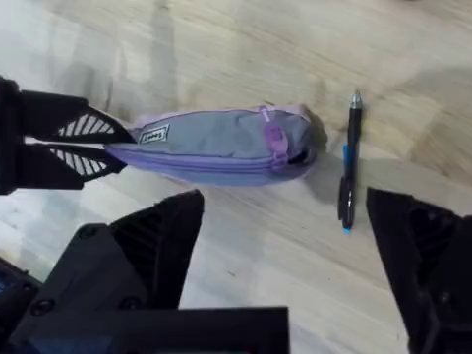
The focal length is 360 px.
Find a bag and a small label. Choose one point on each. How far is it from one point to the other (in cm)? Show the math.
Bag: at (233, 147), depth ≈ 31.4 cm
Small label: at (152, 136), depth ≈ 37.7 cm
Difference across the image ≈ 9.4 cm
Depth difference = 37.7 - 31.4 = 6.3 cm
Straight-line distance = √(difference across the image² + depth difference²) = √(9.4² + 6.3²) = 11.3 cm
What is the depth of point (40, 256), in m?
0.53
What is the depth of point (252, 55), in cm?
39.3
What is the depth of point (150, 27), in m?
0.42
